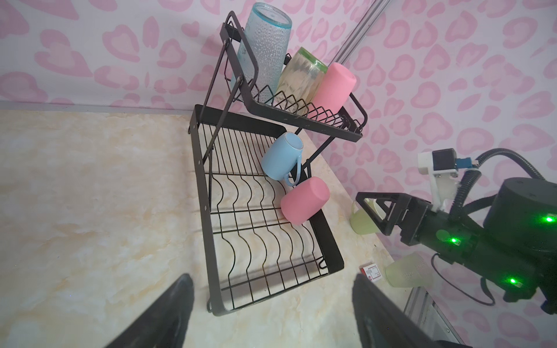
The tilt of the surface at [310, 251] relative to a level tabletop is 5 degrees.
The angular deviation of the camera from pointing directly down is 50 degrees.
